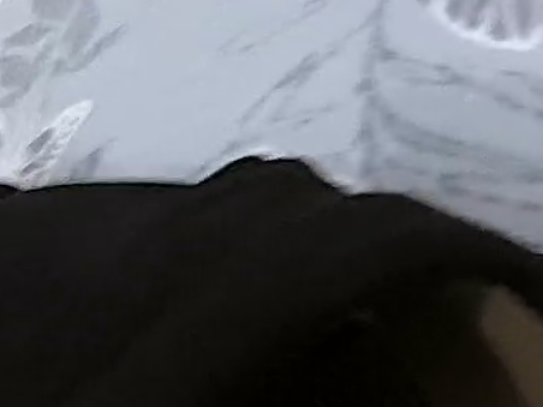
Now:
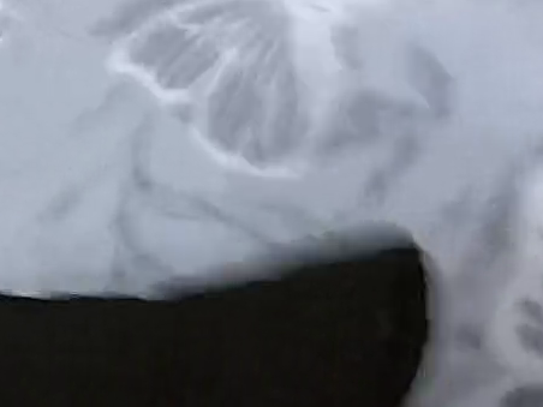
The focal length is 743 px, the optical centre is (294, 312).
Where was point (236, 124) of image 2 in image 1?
[475, 5]
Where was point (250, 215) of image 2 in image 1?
[496, 82]
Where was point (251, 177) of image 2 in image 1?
[497, 49]
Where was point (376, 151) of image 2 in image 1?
out of view
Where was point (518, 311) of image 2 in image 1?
out of view
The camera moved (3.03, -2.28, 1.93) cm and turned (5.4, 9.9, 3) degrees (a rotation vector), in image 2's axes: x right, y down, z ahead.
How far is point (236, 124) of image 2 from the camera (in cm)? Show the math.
Match in image 1: (475, 5)
Lens distortion: too large to triangulate
Estimated depth ≈ 20.8 cm
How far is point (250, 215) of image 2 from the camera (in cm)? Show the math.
Match in image 1: (496, 82)
Lens distortion: too large to triangulate
Estimated depth ≈ 19.2 cm
